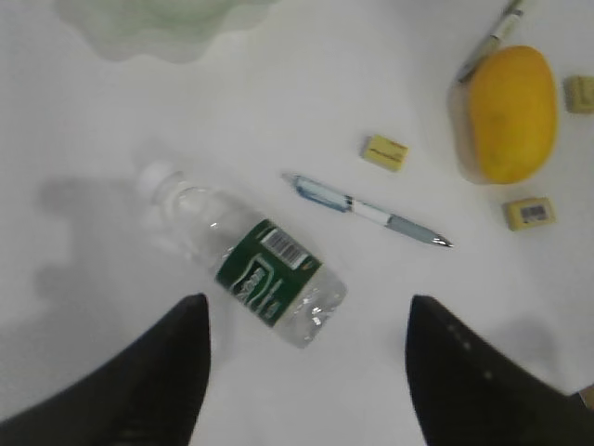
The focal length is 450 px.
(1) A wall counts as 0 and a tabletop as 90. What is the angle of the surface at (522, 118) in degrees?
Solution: 78
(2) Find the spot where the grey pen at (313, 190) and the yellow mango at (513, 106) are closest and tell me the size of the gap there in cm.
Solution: 5.4
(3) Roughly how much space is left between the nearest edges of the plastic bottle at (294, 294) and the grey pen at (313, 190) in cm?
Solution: 3.4
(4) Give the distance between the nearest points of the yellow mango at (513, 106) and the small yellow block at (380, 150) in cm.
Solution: 5.1
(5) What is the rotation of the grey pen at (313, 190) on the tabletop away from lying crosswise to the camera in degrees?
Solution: 23
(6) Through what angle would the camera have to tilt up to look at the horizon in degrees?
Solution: 78
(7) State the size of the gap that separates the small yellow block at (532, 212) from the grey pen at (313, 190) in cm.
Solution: 5.1
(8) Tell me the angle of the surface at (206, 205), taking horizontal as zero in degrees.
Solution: 0
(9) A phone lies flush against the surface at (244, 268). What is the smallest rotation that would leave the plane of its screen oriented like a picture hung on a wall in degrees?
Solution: 68
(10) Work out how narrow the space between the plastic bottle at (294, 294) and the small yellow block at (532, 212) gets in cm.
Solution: 15.1
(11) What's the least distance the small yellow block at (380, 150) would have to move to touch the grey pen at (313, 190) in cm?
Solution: 3.3
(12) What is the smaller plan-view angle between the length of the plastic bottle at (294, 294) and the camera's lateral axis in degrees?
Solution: 41
